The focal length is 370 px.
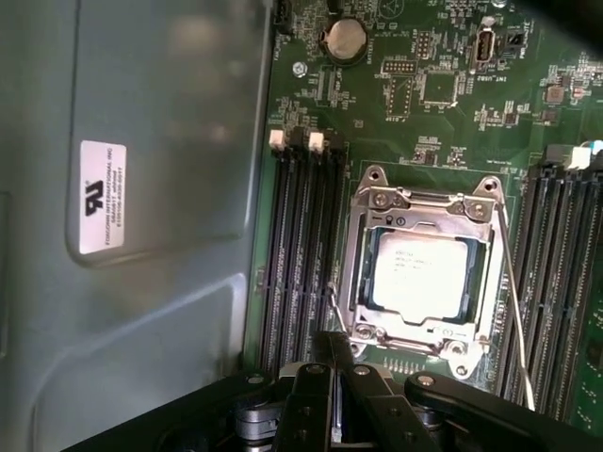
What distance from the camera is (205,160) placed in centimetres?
15.6

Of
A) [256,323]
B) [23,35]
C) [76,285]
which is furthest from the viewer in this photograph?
[256,323]

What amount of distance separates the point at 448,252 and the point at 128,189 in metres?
0.144

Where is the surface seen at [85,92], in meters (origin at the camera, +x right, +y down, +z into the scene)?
(-0.055, -0.035, 0.093)

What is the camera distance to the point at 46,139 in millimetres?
84

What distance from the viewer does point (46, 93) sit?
83 millimetres

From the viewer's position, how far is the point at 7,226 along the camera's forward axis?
0.078 metres

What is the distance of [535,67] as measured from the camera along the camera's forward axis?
0.172 m

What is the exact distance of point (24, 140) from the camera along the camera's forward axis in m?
0.080

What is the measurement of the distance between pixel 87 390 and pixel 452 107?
0.190 m

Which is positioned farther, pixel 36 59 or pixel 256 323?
pixel 256 323

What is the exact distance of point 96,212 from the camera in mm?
102

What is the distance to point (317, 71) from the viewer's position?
19.8 cm

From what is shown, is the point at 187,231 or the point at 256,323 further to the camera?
the point at 256,323

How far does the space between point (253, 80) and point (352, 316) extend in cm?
13.5

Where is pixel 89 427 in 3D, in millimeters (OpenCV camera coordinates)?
(-65, 60, 113)

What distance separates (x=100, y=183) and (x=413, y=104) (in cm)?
14.9
